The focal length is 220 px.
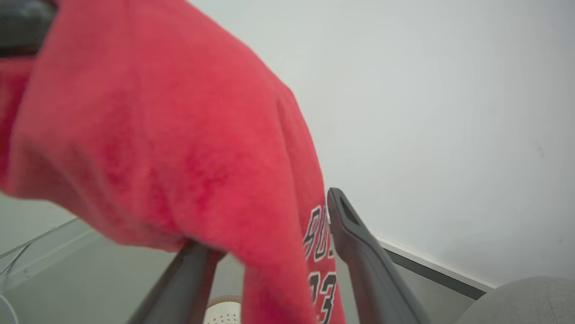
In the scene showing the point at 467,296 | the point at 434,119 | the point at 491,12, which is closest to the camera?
the point at 491,12

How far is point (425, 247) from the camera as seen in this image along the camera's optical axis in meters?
0.606

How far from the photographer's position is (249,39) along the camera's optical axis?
645mm

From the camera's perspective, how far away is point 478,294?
55.5cm

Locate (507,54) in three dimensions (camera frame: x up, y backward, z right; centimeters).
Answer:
(22.1, -35.4, 39.3)

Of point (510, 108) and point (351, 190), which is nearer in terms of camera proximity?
point (510, 108)

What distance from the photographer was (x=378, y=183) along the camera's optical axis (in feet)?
1.995

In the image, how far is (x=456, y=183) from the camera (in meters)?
0.493

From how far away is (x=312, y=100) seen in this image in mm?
611

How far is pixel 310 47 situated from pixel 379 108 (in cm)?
23.6

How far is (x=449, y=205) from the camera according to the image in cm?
52.3

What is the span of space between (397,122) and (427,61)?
0.443 ft

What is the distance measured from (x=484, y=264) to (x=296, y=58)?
72.8cm

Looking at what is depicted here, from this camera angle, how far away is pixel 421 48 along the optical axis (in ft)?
1.393

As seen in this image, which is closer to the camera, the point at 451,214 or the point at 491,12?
the point at 491,12

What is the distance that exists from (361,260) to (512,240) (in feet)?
2.135

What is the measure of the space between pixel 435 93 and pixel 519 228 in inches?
13.98

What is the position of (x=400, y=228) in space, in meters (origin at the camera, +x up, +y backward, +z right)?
(-0.140, -0.629, 0.337)

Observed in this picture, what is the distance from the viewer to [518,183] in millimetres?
422

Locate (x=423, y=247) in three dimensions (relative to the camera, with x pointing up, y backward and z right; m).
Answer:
(-0.190, -0.609, 0.394)

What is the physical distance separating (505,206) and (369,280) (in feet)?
1.980

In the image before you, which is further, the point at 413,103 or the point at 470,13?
the point at 413,103

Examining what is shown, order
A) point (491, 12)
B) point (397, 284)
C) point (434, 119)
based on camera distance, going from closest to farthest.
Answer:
point (397, 284)
point (491, 12)
point (434, 119)
